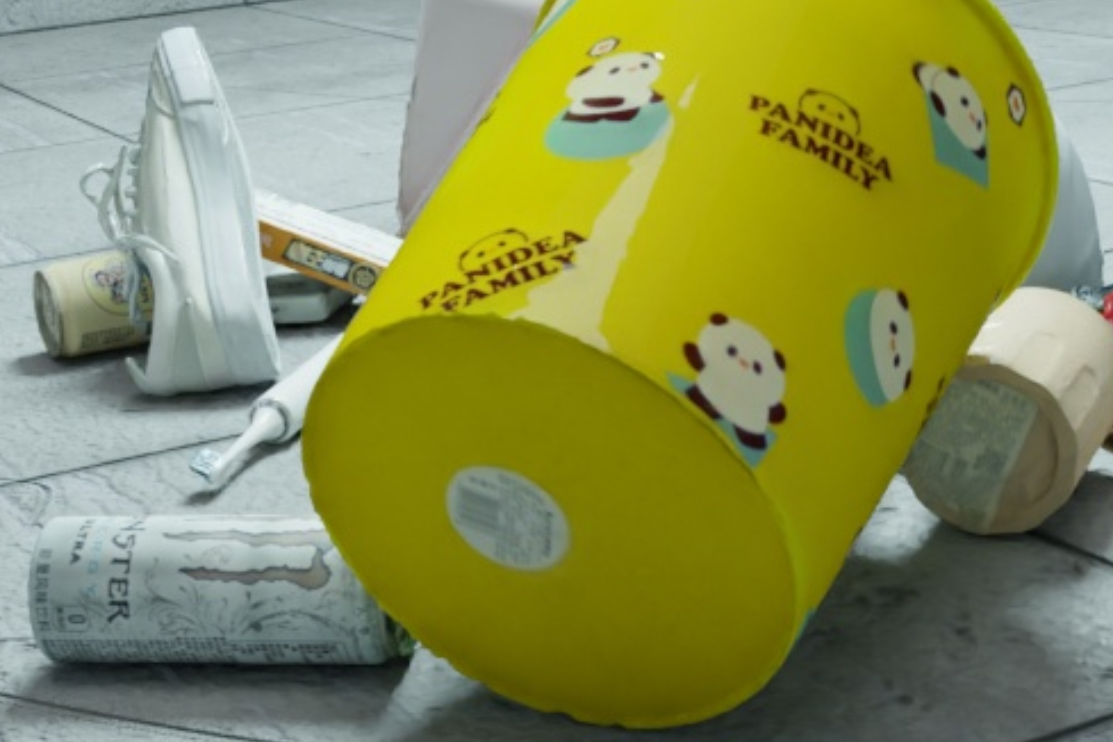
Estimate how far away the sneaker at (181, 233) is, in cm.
122.7
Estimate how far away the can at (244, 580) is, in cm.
81.6
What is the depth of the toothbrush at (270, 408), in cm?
110.4
